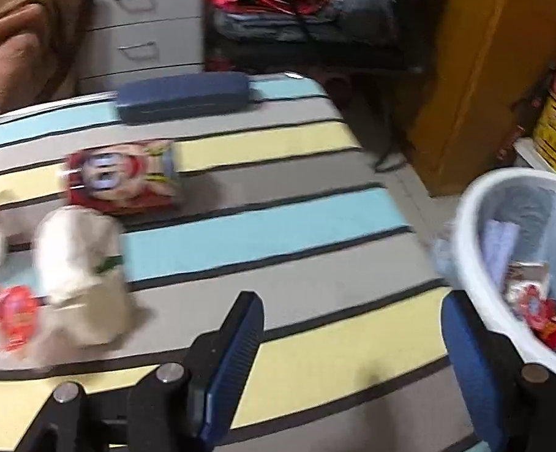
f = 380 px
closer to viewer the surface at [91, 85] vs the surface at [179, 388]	the surface at [179, 388]
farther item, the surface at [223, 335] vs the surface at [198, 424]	the surface at [223, 335]
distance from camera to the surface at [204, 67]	38.5 inches
